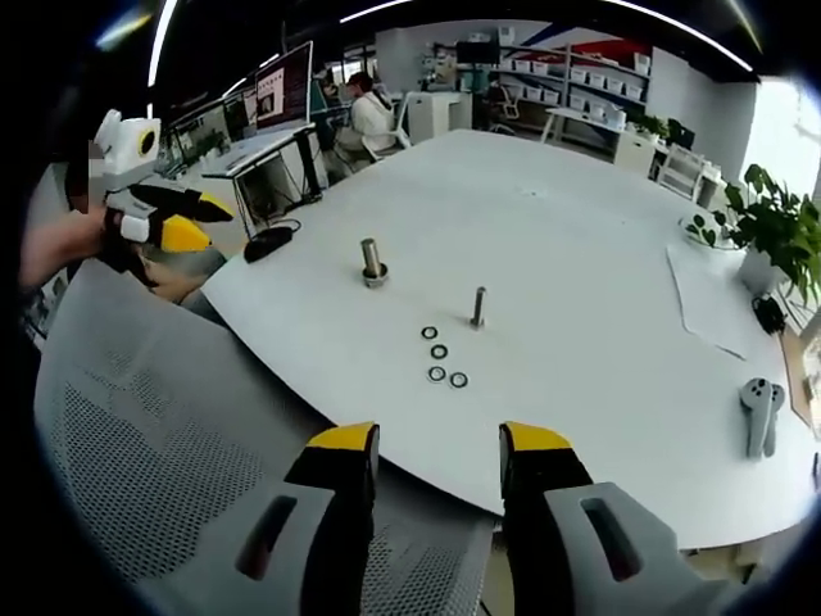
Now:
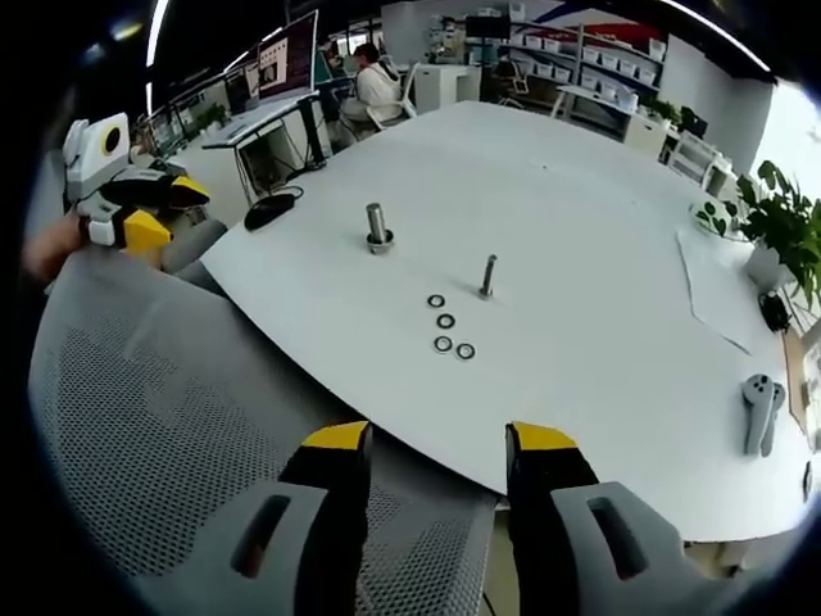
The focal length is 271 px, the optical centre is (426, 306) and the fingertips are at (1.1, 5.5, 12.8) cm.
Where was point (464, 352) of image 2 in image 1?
[457, 380]
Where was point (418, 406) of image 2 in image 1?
[413, 433]
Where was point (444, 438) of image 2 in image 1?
[439, 463]
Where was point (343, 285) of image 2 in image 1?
[339, 318]
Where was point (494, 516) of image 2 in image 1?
[492, 537]
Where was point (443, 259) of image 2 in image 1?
[435, 291]
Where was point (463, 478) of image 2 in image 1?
[460, 500]
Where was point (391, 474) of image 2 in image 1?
[389, 497]
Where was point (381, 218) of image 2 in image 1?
[376, 252]
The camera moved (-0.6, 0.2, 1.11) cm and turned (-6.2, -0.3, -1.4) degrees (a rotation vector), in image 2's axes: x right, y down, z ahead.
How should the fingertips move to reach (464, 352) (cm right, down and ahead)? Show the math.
Match in image 1: (457, 380)
Lens distortion: small
With the camera's turn undone = (457, 380) rotated by (6.2, 0.3, 1.4) degrees = (456, 350)
Parallax in x = 456 - 464 = -8 px, too small to triangulate
Depth ~ 26.9 cm
Right of the camera ~ 3.9 cm
Down from the camera ~ 4.7 cm
From the fingertips = (right, down, depth) - fingertips = (3.9, 4.7, 26.9) - (1.1, 5.5, 12.8) = (2.8, -0.8, 14.1) cm
If I closed now, would that point be between the fingertips? no
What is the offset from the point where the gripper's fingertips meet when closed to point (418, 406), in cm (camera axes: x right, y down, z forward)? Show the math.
Match in image 1: (413, 433)
Lens distortion: small
With the camera's turn undone = (413, 433) rotated by (6.2, 0.3, 1.4) degrees = (412, 398)
Parallax in y = 398 - 406 = -8 px, too small to triangulate
Depth ~ 23.9 cm
Right of the camera ~ -0.7 cm
Down from the camera ~ 9.3 cm
From the fingertips = (right, down, depth) - fingertips = (-0.7, 9.3, 23.9) - (1.1, 5.5, 12.8) = (-1.8, 3.8, 11.1) cm
If I closed now, would that point be between the fingertips? no
